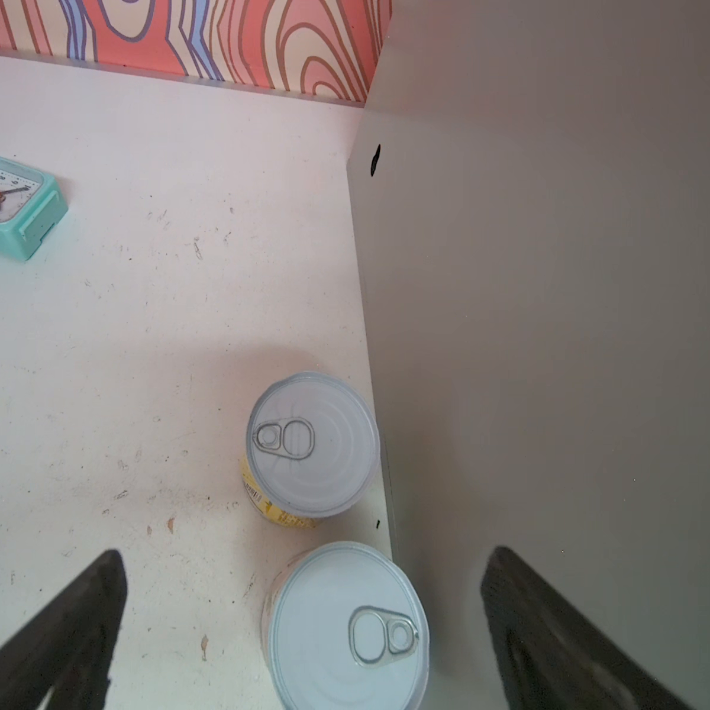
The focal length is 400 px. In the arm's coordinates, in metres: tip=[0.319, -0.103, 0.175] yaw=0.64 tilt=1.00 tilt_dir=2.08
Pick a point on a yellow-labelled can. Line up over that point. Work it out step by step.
Yellow-labelled can: pixel (312, 442)
Going straight down, the gripper lands at: (247, 587)
Error right in the picture ~ 0.027 m
Error up in the picture ~ 0.063 m
Picture right, in the arm's axes = (cos(yaw), sin(yaw)) = (cos(0.64), sin(0.64)) = (0.802, 0.597)
Picture up, in the arm's axes = (-sin(yaw), cos(yaw)) = (-0.597, 0.802)
Move = error right * picture right + error up * picture up = 0.027 * (0.802, 0.597) + 0.063 * (-0.597, 0.802) = (-0.016, 0.067) m
New position = tip + move = (0.319, -0.103) + (-0.016, 0.067) = (0.303, -0.036) m
Length of the move = sqrt((-0.016)**2 + 0.067**2) = 0.069 m
Already lined up (within 0.02 m)? 0.069 >= 0.02, so no
